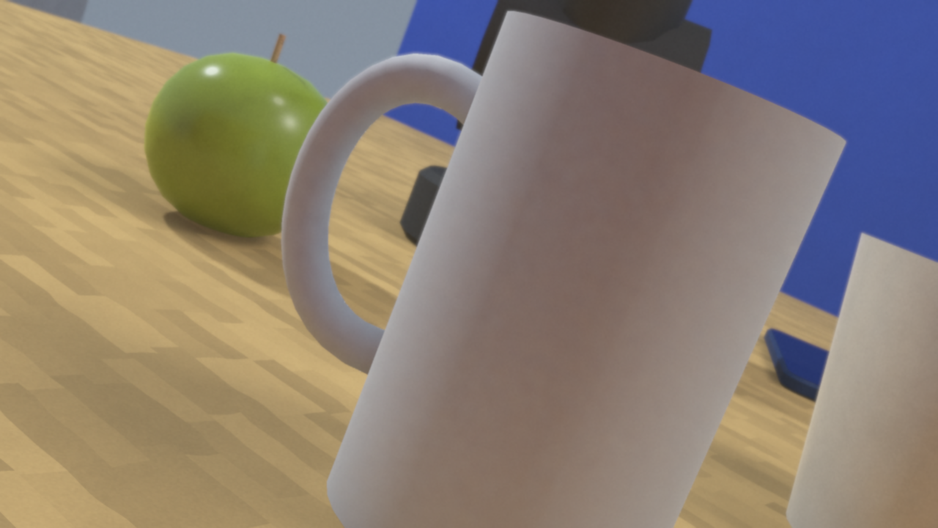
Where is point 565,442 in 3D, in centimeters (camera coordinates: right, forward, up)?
(1.6, 16.9, -2.9)

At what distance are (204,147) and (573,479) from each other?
0.682ft

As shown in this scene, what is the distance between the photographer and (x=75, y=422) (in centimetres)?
18.7

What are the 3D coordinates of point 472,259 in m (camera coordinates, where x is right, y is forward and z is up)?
(0.001, 0.174, 0.001)

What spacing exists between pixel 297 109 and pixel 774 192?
8.35 inches

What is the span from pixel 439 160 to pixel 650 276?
83.7 centimetres

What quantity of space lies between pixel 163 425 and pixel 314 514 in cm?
3.6

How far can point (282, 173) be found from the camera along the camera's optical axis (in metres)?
0.344

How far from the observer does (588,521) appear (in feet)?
0.569

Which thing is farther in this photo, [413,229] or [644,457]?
[413,229]

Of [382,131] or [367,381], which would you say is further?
[382,131]

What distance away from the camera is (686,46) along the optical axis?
0.470 metres

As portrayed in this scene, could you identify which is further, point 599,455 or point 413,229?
point 413,229

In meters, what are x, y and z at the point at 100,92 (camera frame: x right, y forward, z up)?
(-0.207, 0.586, 0.097)

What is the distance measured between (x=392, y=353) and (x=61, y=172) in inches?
8.85

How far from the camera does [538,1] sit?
1.542 feet

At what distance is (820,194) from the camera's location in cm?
18.0

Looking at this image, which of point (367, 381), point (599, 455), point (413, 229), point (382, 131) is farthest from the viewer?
point (382, 131)

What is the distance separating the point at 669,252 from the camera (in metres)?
0.164

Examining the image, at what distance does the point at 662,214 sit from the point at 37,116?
36.0 centimetres

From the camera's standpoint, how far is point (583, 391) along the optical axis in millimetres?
168

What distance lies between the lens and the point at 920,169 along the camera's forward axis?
96.1 cm

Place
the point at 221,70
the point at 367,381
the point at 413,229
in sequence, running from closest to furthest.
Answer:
the point at 367,381, the point at 221,70, the point at 413,229
